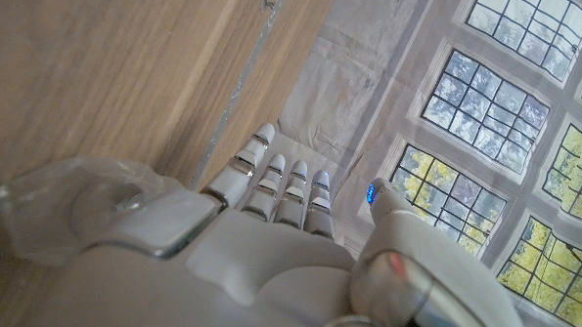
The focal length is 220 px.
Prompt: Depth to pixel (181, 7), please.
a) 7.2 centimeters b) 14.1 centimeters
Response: b

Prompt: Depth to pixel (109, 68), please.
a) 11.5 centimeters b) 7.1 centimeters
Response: a

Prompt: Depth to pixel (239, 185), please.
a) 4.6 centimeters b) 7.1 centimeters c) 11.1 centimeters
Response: c

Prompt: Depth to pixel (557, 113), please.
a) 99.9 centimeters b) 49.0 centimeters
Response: b

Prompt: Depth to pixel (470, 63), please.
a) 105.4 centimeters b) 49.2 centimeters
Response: b

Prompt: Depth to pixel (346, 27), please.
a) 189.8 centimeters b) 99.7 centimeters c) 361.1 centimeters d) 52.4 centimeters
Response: d

